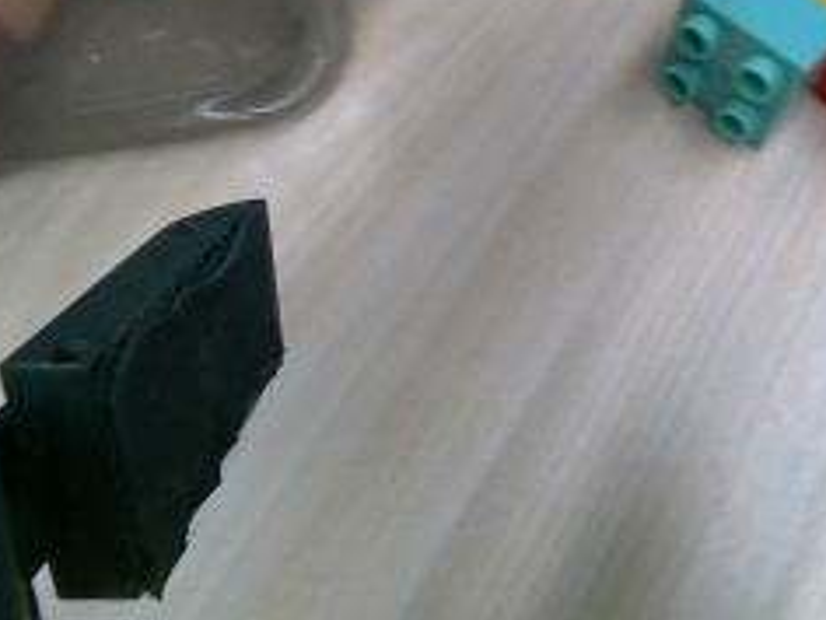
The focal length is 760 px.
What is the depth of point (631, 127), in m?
0.18
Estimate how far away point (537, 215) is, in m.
0.17
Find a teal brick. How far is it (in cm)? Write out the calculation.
Position in the image: (754, 36)
Endpoints: (683, 3), (804, 92)
Size in the image = sqrt((804 - 683)**2 + (92 - 3)**2) = 150 px
Real size ~ 3.2 cm
Depth = focal length * real size / size in the image = 760 * 3.2 / 150 = 16.2 cm
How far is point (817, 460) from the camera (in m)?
0.15
